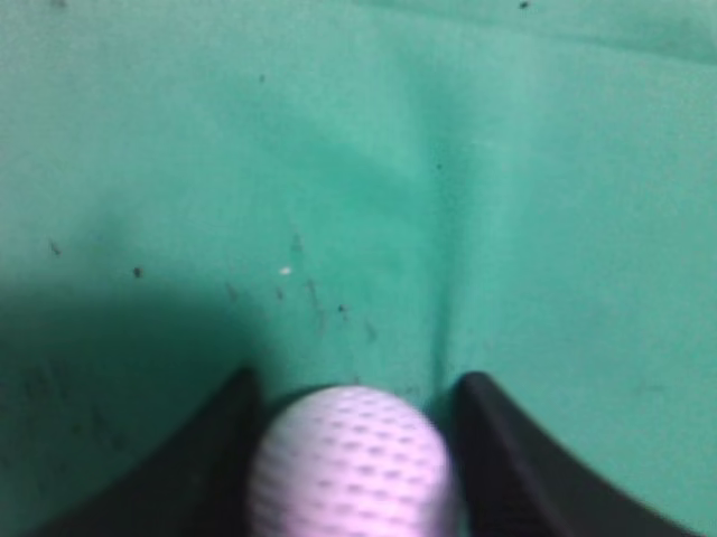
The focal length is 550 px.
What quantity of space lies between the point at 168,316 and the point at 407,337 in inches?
2.10

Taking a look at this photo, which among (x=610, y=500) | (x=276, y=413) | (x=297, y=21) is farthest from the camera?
(x=276, y=413)

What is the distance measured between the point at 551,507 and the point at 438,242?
0.058 m

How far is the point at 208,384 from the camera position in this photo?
128 mm

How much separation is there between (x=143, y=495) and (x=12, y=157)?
78 mm

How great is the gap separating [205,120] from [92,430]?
0.262ft

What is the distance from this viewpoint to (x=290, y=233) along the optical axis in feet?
0.381

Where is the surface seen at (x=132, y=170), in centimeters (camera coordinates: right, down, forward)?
(-4.7, -1.6, 11.3)

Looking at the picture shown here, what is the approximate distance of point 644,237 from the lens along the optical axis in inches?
4.51

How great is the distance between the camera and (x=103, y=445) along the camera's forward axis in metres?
0.133

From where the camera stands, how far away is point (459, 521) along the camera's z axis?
106 millimetres

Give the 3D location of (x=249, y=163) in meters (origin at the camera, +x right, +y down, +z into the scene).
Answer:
(-0.023, -0.017, 0.112)

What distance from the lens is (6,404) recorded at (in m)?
0.131

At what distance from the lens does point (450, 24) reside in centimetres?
10.4

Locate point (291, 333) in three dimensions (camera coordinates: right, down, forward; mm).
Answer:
(-16, 19, 123)

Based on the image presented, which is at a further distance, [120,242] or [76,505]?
[76,505]

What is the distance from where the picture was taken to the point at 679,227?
114 mm

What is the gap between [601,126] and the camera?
0.109m

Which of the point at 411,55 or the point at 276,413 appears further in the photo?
the point at 276,413

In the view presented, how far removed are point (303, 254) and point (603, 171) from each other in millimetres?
64

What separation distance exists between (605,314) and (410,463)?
54 mm

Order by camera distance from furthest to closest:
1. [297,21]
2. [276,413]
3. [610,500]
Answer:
[276,413] → [297,21] → [610,500]
